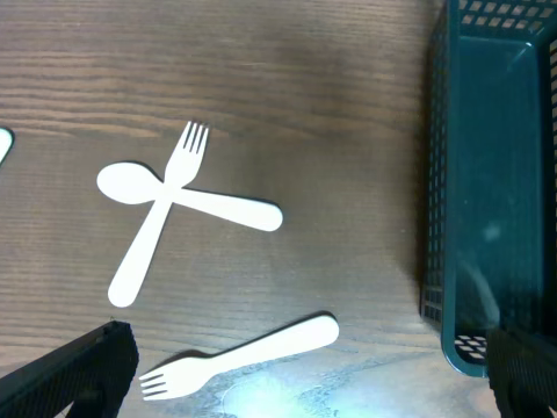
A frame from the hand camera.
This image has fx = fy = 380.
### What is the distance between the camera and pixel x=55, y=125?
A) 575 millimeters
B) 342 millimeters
B)

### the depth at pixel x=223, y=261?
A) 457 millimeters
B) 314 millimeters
B)

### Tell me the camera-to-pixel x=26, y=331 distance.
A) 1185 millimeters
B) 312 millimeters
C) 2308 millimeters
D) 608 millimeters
B)

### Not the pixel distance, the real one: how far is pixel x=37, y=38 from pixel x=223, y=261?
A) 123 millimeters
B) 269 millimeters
B)

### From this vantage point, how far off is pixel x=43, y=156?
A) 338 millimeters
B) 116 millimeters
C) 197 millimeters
A)

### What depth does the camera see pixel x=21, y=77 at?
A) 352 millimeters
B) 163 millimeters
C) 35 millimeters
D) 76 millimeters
A)

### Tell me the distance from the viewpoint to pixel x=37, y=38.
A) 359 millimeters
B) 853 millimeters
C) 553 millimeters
A)

